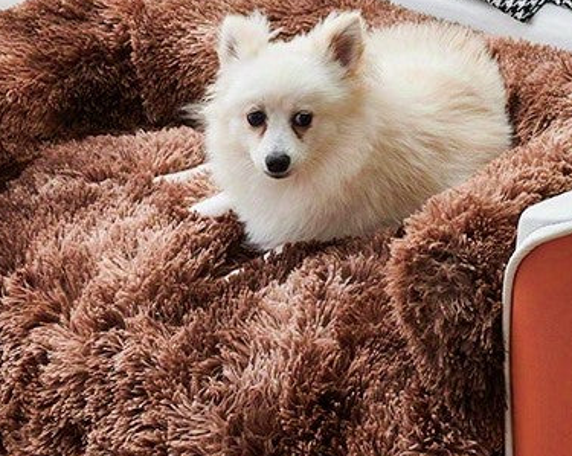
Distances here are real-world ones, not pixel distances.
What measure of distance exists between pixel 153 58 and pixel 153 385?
0.78 m

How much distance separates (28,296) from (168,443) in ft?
1.05

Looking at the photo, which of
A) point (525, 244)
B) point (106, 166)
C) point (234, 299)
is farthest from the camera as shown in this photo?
point (106, 166)

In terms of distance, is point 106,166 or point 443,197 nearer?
point 443,197

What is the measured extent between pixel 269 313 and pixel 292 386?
0.45 feet

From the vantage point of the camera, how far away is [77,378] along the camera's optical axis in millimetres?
1598

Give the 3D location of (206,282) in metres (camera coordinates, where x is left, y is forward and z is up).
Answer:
(0.09, 1.67, -0.06)

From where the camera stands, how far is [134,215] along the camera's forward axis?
182 cm

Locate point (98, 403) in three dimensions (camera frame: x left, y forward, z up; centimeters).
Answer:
(20, 157, -19)

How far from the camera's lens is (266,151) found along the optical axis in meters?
1.70

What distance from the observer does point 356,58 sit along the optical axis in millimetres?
1749

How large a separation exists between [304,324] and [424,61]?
1.79ft

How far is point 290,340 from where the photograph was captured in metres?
1.50

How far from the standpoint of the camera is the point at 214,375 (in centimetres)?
152

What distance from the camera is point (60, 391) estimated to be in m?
1.61

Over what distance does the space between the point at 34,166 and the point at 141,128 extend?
236 mm

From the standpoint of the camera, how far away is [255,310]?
62.5 inches

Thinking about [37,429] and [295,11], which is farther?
[295,11]

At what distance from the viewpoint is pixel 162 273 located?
166cm

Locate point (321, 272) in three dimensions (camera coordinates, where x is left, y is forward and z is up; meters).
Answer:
(-0.04, 1.62, -0.05)

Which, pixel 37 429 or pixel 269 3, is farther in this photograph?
pixel 269 3

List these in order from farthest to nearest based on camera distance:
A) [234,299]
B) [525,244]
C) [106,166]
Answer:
1. [106,166]
2. [234,299]
3. [525,244]

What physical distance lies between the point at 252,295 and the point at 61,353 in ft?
0.74
